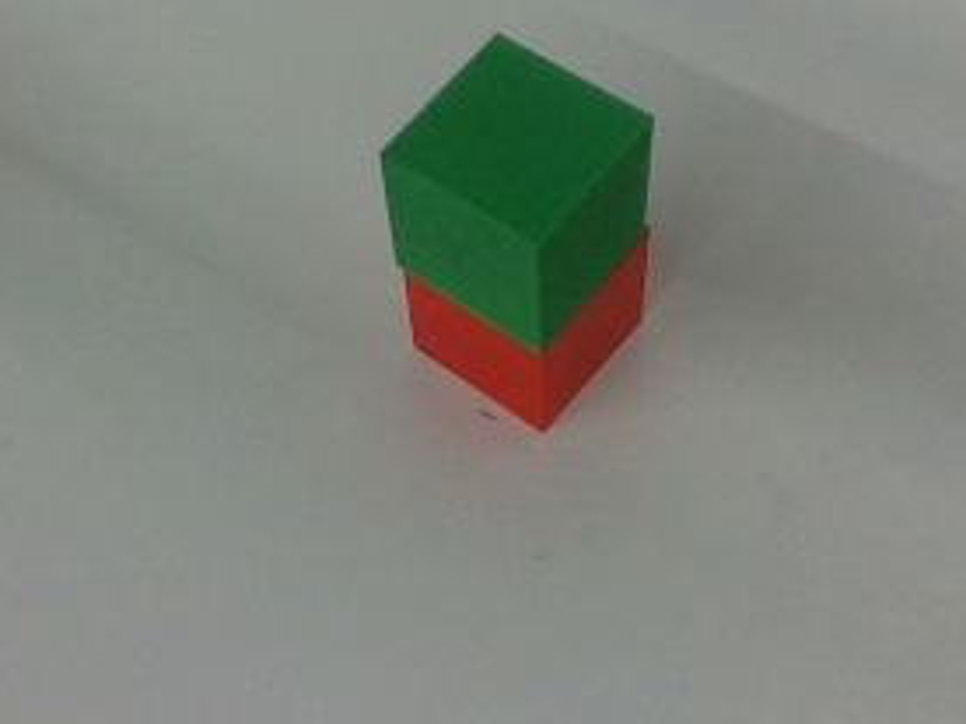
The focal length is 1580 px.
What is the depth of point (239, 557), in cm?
44.1
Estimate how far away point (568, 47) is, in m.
0.523
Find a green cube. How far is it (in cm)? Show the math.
Location: (519, 162)
Endpoints: (449, 292), (580, 82)
Apparent size = √((580 − 449)² + (292 − 82)²) = 248 px
Actual size ≈ 6.6 cm
Distance = focal length × actual size / apparent size = 1580 × 6.6 / 248 = 42.0 cm
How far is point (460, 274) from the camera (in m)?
0.414
